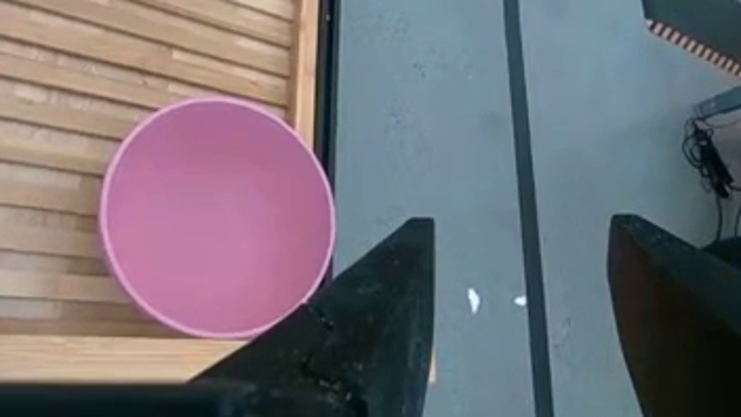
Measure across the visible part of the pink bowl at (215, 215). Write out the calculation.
Real size ≈ 14.3 cm
Edges: (127, 291), (305, 143)
Apparent size = √((305 − 127)² + (291 − 143)²) = 231 px
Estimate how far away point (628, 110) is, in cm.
248.6
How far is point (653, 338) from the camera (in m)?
0.09
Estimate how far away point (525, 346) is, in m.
1.80
